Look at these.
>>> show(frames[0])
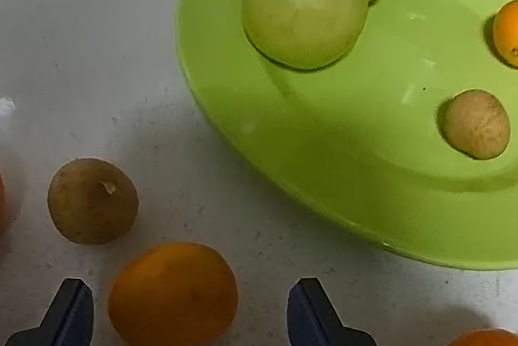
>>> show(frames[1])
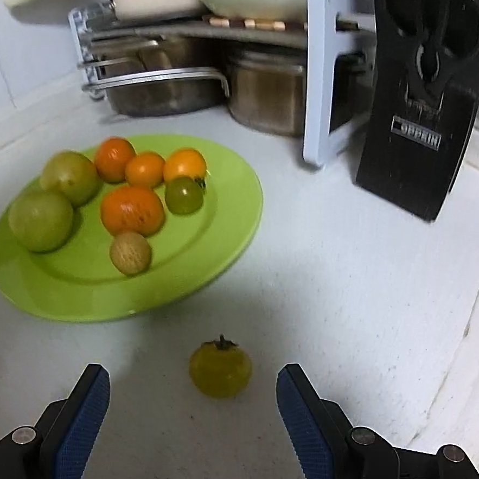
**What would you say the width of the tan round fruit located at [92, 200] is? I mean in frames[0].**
2.9 centimetres

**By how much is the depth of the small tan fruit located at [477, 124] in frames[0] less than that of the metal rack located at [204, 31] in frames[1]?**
9.6 centimetres

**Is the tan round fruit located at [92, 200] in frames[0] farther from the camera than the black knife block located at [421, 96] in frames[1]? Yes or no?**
No

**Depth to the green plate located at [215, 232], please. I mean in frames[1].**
22.2 centimetres

